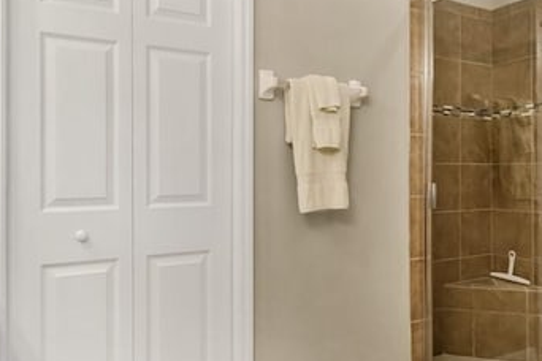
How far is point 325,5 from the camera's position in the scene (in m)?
2.20

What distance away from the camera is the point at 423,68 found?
8.01 feet

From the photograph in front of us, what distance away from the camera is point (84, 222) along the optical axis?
71.0 inches

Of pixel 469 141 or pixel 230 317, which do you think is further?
pixel 469 141

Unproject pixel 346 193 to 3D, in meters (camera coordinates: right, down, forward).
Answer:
(0.32, 0.06, 2.13)

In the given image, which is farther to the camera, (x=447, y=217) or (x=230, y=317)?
(x=447, y=217)

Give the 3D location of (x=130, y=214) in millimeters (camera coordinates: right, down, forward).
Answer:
(-498, 124, 1866)

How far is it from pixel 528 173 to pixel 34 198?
6.43 feet

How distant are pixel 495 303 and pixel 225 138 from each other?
1.50 metres

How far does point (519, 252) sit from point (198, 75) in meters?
1.59

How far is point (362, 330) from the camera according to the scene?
7.53 ft

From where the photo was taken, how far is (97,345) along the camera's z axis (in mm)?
1830

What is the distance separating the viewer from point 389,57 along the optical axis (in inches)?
93.0

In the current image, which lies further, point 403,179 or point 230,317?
point 403,179

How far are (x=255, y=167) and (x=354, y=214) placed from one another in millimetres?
534

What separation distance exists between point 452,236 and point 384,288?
1.45 feet

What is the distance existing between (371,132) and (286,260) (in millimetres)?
715

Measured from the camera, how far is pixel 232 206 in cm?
202

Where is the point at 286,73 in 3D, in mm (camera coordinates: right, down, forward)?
(67, -441, 2107)

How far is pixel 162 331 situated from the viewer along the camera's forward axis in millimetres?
1935

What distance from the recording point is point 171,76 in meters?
1.93
